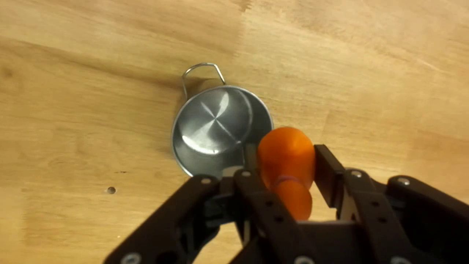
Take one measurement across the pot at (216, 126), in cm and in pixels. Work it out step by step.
Real span ≈ 9.9 cm
Edge pixels: (179, 164), (239, 86)
Span in pixels = √((239 - 179)² + (164 - 86)²) = 98 px
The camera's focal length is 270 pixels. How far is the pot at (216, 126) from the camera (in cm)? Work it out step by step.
Depth = focal length · real span / span in pixels = 270 · 9.9 / 98 = 27.3 cm
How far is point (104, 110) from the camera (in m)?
0.28
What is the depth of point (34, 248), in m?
0.31
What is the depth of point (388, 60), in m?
0.32
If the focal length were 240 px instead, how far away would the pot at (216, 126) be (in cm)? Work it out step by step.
Depth = focal length · real span / span in pixels = 240 · 9.9 / 98 = 24.2 cm
